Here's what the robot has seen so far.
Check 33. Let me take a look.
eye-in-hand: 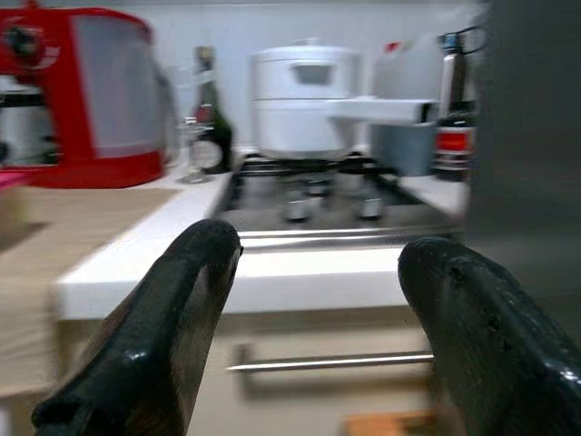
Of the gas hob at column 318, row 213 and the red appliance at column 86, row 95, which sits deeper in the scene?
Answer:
red appliance
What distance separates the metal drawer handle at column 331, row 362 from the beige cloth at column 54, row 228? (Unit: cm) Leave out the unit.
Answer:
34.3
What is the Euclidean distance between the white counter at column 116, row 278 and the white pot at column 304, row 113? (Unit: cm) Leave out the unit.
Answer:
39.1
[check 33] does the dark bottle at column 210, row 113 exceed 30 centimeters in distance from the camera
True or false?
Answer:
True.
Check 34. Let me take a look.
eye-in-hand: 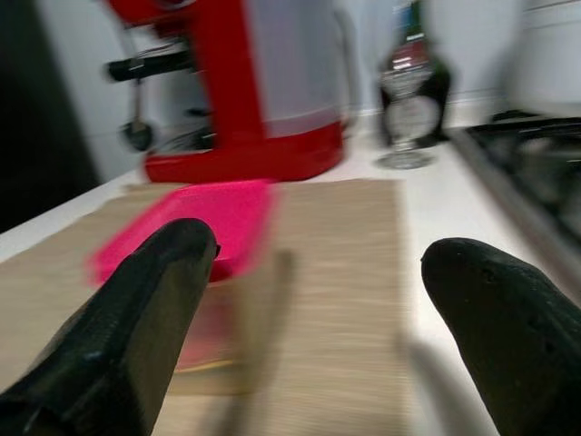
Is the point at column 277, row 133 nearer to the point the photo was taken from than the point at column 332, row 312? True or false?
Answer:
False.
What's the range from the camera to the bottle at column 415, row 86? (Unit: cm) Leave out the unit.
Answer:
40.5
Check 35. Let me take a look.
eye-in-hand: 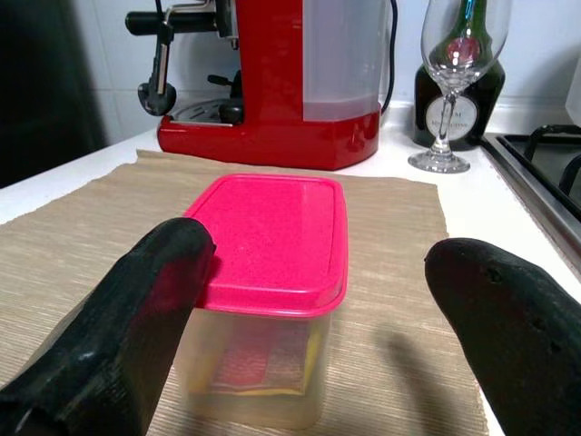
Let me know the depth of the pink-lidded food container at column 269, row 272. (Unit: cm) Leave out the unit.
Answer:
11.3
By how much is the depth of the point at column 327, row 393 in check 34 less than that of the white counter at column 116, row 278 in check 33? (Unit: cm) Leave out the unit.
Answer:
15.8
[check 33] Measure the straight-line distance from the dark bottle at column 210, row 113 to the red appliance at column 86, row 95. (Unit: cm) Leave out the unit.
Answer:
21.0
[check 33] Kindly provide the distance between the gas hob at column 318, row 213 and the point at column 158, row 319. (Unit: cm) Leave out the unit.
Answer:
35.0
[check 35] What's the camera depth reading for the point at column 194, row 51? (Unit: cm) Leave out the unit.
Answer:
60.2
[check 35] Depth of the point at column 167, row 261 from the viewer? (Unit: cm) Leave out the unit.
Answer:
7.6
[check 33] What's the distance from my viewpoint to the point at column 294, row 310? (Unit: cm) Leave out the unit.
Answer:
32.4
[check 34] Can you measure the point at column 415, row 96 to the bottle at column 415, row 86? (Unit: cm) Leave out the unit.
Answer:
3.2
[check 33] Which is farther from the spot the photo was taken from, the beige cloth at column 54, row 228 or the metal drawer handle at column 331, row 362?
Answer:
beige cloth
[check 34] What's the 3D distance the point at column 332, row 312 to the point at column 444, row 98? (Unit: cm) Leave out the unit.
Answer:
36.8
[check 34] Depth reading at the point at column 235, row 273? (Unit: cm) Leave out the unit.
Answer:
12.9
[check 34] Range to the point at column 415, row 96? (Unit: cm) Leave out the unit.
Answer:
43.5
